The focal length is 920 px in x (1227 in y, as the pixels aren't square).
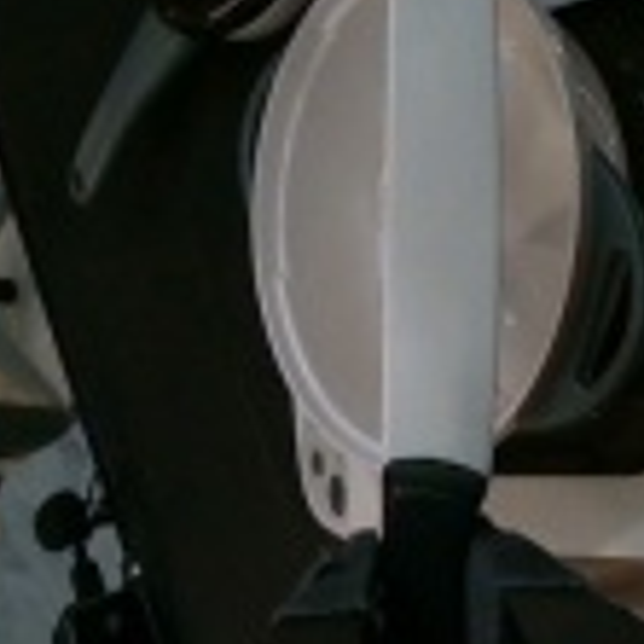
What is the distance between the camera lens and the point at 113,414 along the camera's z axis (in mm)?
468

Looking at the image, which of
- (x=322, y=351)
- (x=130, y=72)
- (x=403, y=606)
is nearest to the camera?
(x=403, y=606)

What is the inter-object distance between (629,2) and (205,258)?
0.700 feet

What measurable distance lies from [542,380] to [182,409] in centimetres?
23.8

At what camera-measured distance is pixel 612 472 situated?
0.916ft

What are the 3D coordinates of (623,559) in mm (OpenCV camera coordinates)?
(95, 56, 278)

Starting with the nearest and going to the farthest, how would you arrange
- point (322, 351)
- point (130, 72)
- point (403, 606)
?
point (403, 606), point (322, 351), point (130, 72)

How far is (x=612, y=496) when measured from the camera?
0.915 feet

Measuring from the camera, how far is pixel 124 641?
430 millimetres

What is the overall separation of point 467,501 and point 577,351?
128mm

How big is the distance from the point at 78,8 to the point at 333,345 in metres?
0.259

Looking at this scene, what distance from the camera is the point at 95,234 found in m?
0.477

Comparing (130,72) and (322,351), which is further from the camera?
(130,72)

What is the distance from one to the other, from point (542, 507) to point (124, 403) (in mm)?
240

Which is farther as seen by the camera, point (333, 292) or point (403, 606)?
point (333, 292)

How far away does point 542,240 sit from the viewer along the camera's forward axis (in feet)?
0.756

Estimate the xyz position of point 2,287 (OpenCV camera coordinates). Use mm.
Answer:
(-428, -32, 1267)

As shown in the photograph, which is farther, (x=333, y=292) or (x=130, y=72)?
(x=130, y=72)

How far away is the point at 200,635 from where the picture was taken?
16.99 inches

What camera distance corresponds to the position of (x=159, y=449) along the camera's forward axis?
448mm

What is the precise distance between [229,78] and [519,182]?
207 mm

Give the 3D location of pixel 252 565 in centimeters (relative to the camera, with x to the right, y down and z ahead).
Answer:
(-3.1, 8.3, 40.9)

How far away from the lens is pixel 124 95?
0.406m
